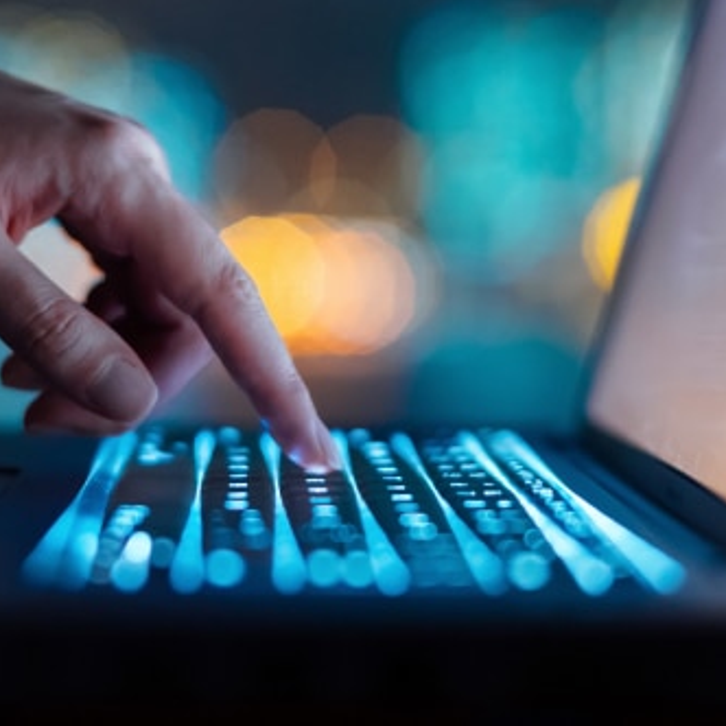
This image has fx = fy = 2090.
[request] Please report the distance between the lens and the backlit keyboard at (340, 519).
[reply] From the lens, the backlit keyboard at (340, 519) is about 0.390 m away.
